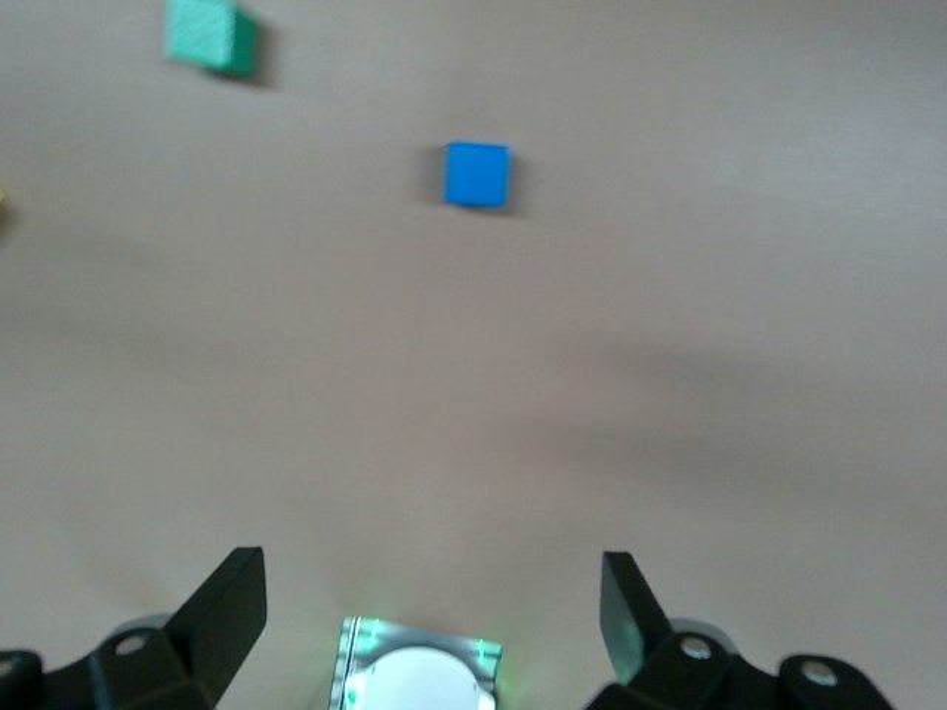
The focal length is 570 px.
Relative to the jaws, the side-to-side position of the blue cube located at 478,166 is 0.6 in right.
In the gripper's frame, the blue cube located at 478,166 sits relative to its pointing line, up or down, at 7.1 in up.
